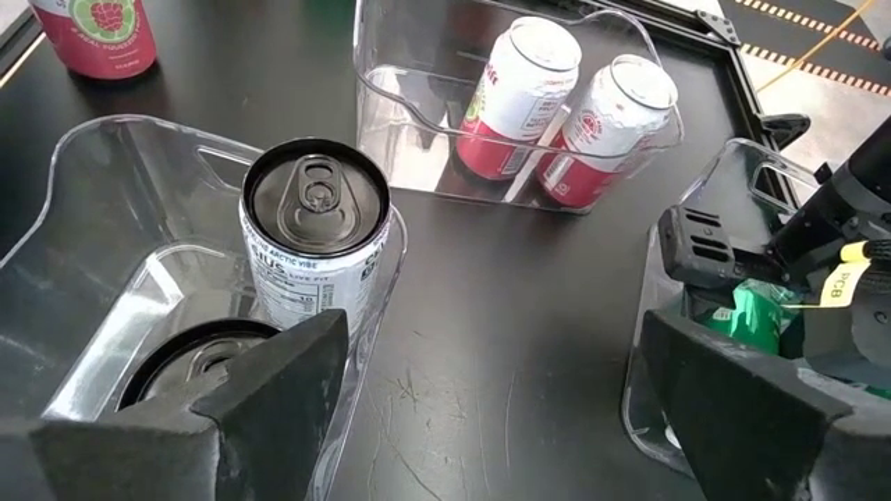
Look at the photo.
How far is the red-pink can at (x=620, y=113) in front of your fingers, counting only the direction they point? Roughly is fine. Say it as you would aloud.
Twenty-four centimetres.
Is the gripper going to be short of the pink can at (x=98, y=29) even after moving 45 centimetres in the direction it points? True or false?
False.
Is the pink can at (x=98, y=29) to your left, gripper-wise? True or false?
True.
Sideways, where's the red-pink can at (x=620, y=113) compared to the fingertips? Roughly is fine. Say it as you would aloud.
Eleven centimetres right.
